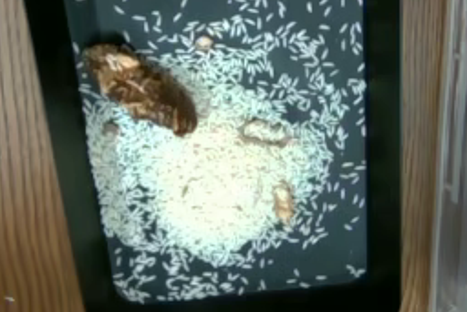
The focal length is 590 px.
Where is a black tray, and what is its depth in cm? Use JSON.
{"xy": [347, 307], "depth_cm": 39.5}
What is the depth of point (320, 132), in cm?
35.6
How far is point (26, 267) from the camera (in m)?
0.38
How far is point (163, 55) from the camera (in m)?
0.34
